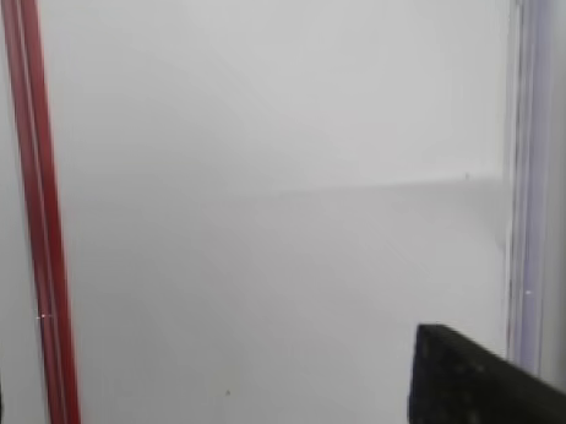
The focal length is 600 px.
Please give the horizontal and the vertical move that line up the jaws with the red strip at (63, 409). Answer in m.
0.05 m to the left / 0.07 m down.
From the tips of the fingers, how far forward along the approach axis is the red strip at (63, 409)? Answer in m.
Around 0.08 m.
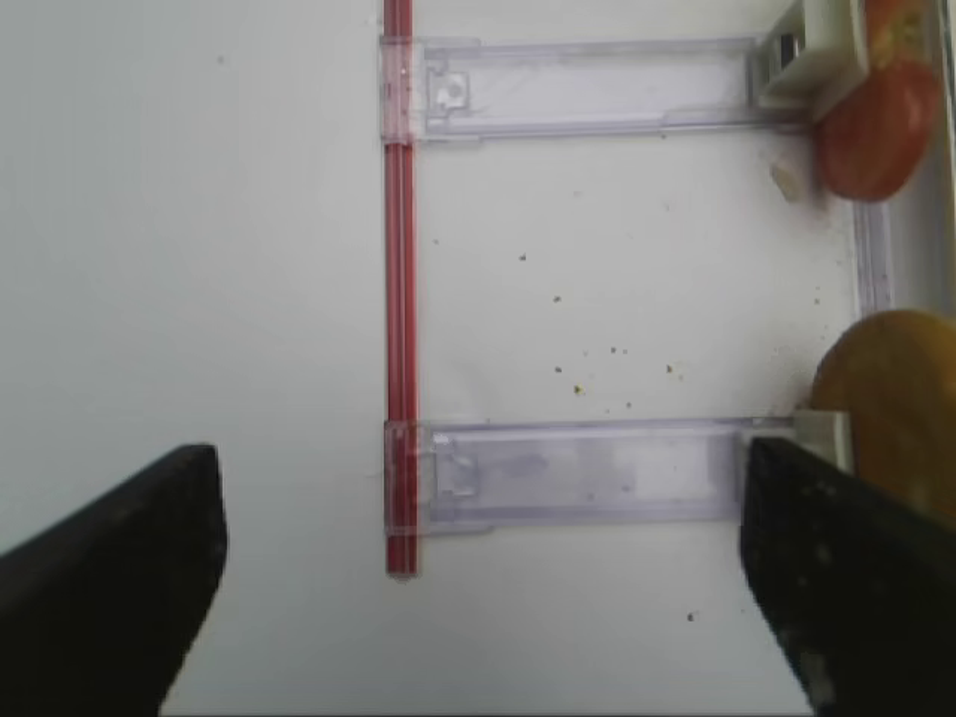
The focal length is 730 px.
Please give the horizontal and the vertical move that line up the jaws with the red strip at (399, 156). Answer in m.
0.03 m to the left / 0.03 m up.
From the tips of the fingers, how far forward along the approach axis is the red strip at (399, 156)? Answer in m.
Around 0.17 m.
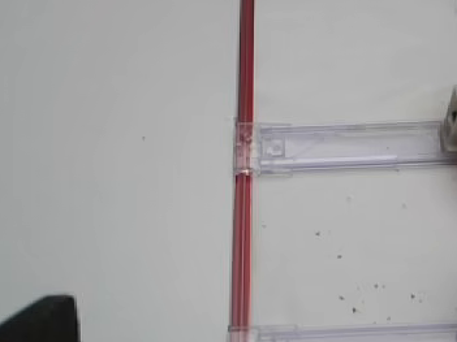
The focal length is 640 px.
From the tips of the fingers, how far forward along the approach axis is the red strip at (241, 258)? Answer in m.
Around 0.22 m.
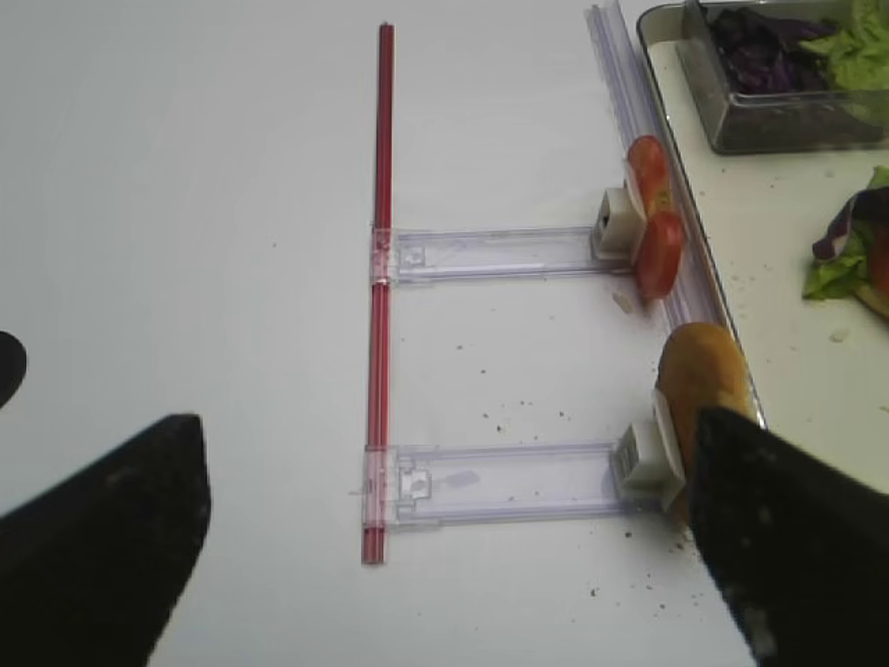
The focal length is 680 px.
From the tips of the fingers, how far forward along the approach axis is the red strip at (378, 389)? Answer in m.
Around 0.22 m.
